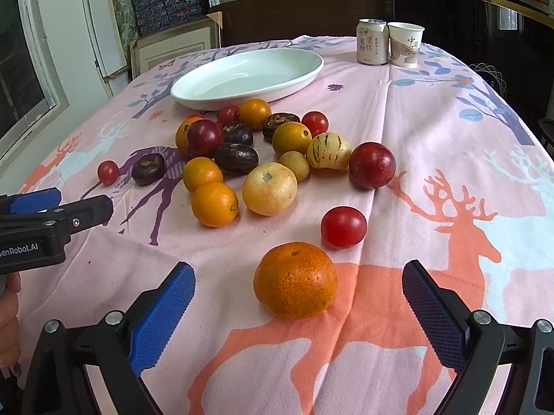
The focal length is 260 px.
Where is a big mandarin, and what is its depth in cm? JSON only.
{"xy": [294, 276], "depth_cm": 12.3}
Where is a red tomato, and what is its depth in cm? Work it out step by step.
Position in the image: (343, 224)
Edges: (320, 227), (366, 227)
Apparent size = 366 - 320 = 46 px
Real size ≈ 3.1 cm
Distance = focal length · real size / apparent size = 260 · 3.1 / 46 = 17.5 cm
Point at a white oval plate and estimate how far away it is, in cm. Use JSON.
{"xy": [268, 74], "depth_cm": 43.3}
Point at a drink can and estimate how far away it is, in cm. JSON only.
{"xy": [371, 31], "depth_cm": 40.2}
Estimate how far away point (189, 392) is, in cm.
10.6
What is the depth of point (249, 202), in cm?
19.2
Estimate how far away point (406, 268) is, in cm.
10.5
